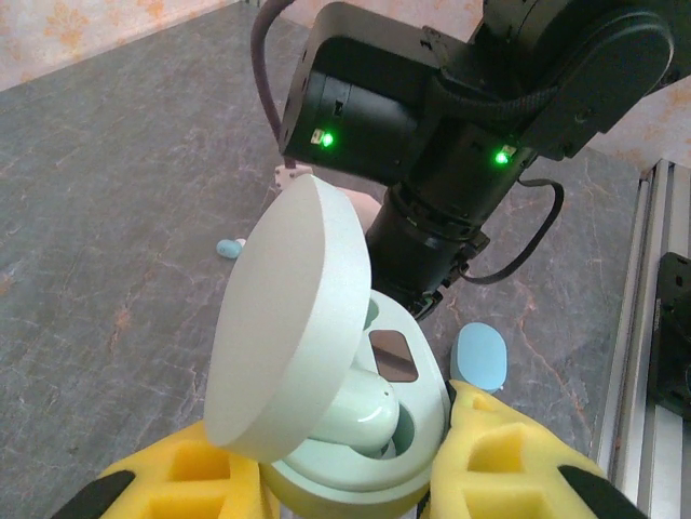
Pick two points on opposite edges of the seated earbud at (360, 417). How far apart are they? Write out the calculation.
Real span ≈ 1.3 cm
Edge pixels: (344, 444), (384, 379)
Span in pixels = √((384 - 344)² + (444 - 379)²) = 76 px
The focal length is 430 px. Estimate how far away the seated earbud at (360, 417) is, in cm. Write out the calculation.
Distance from the camera = focal length · real span / span in pixels = 430 · 1.3 / 76 = 7.4 cm
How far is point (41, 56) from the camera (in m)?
0.53
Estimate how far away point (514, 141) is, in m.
0.19
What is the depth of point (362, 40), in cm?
16.3
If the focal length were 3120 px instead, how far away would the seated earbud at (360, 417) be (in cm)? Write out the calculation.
Distance from the camera = focal length · real span / span in pixels = 3120 · 1.3 / 76 = 53.4 cm
